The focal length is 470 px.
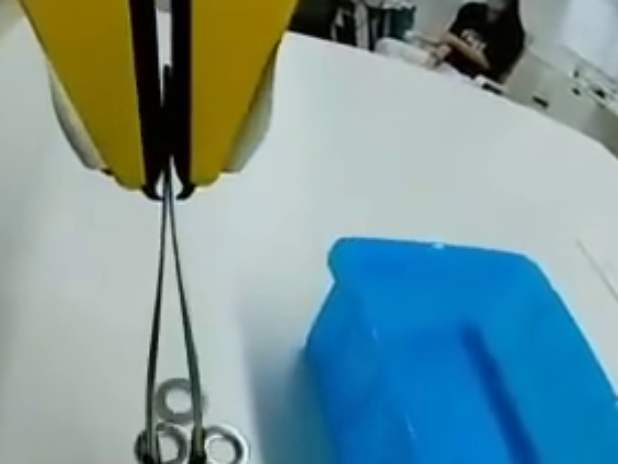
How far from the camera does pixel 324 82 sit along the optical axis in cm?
50.6

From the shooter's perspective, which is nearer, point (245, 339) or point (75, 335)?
point (75, 335)

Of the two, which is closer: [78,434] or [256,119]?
[256,119]

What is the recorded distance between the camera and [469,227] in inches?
13.39

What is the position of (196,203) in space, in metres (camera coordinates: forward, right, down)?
(0.254, -0.062, -0.016)

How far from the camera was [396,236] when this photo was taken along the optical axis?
0.293m

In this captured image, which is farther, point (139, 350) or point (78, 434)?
point (139, 350)

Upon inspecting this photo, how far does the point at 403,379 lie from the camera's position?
19.9 cm

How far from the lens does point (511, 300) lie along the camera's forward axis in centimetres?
21.9

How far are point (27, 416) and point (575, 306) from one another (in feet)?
1.157

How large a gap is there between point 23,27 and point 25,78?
0.182 m

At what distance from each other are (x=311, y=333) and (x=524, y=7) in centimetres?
449.6

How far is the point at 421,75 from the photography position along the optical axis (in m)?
0.700

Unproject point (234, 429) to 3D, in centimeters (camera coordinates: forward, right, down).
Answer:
(15.4, -2.4, 7.0)

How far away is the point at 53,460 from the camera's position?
0.120 meters

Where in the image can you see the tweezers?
(155, 355)

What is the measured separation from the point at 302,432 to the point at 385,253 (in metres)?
0.074

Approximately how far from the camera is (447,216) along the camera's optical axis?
339 mm
